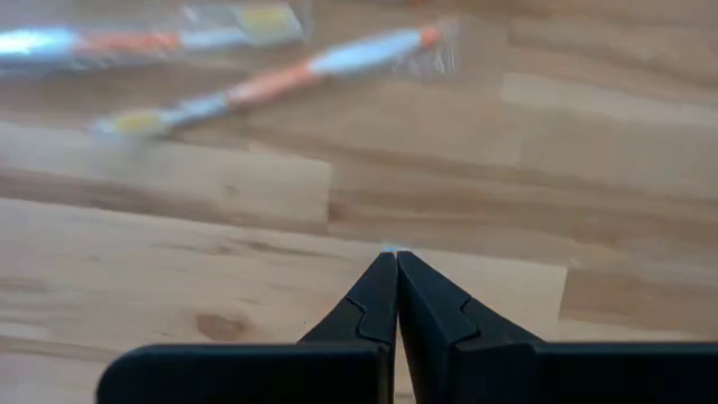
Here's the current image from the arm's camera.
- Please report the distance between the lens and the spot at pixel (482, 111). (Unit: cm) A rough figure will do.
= 20
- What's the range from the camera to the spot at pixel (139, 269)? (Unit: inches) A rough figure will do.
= 8
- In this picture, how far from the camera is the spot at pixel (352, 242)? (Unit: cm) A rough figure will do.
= 21
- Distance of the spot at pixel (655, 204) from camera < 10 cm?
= No.
